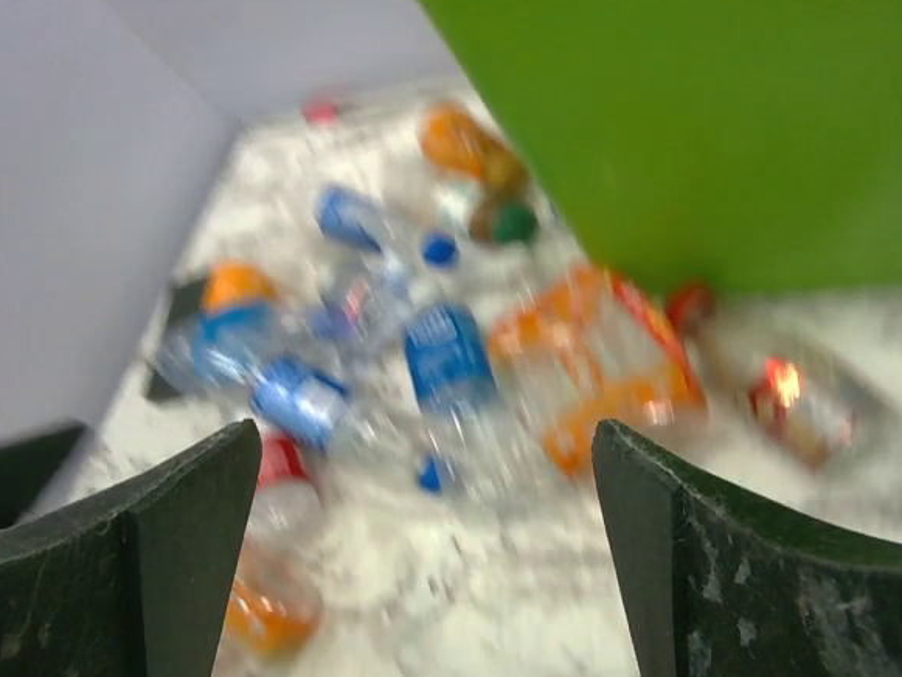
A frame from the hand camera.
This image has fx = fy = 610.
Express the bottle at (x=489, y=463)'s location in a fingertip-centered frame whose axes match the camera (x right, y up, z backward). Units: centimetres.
[3.9, -6.4, -32.4]
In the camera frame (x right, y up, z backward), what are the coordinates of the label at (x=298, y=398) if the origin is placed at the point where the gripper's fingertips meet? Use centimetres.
[-11.2, -1.4, -33.3]
